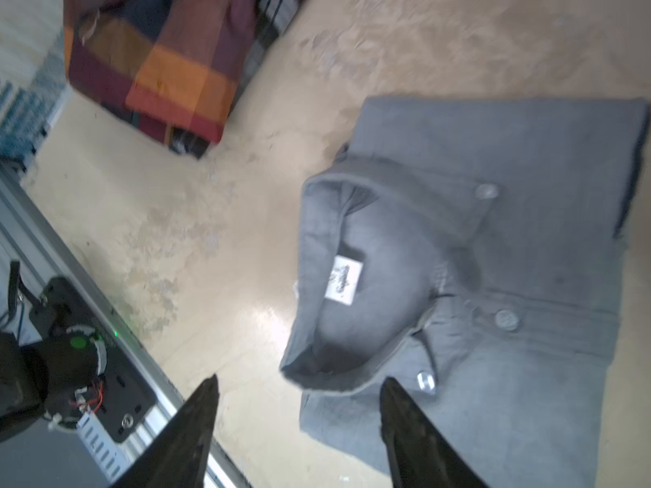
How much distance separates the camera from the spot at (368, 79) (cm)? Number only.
25.7

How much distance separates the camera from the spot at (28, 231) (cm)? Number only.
32.4

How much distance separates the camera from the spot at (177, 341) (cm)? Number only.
28.8

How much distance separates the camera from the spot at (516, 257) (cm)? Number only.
19.2

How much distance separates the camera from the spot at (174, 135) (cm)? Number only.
24.7

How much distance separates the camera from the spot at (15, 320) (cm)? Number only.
32.1

